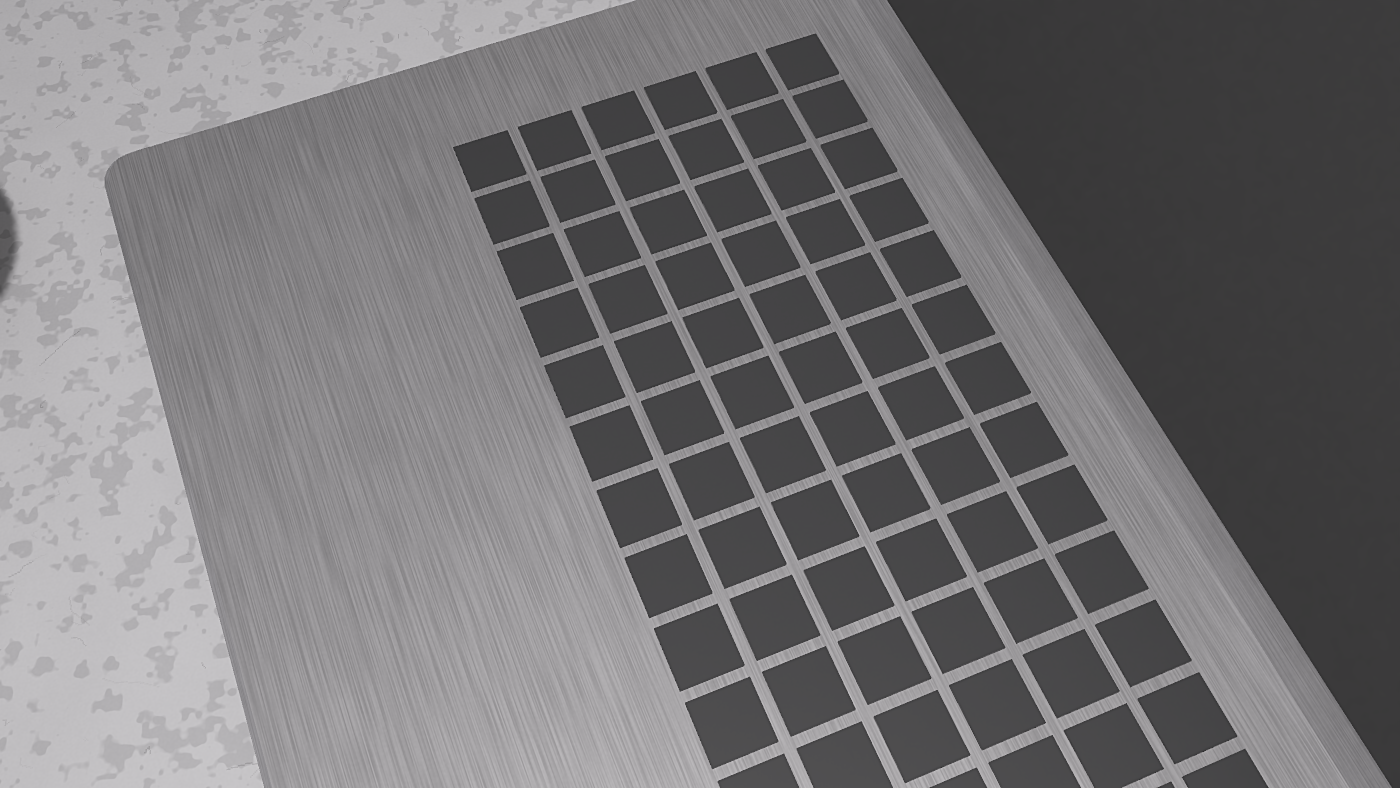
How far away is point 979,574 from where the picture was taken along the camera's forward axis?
342mm

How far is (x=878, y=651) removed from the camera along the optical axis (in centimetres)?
33.2

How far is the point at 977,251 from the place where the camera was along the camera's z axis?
388 millimetres

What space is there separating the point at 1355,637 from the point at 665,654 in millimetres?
151

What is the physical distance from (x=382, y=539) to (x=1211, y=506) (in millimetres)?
197

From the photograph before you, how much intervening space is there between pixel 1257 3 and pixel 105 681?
0.307m

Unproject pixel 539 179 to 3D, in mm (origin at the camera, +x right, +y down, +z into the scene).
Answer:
(-44, -59, 399)

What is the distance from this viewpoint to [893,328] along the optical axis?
0.375 m

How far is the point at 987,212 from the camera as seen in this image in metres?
0.394

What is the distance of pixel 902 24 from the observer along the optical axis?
1.365 feet

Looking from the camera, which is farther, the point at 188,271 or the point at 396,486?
the point at 188,271

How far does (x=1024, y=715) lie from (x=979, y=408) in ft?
0.257

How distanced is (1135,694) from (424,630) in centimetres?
16.3

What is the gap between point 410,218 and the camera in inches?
15.45

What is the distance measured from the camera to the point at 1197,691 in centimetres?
32.8

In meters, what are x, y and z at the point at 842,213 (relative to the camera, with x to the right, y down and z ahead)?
(0.039, -0.049, 0.392)

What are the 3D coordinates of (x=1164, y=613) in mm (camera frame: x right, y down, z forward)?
(108, 51, 338)

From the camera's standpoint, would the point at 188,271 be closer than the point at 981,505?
No

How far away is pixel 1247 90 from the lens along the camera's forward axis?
0.326m

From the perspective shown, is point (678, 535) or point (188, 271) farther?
point (188, 271)

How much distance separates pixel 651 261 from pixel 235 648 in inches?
5.62
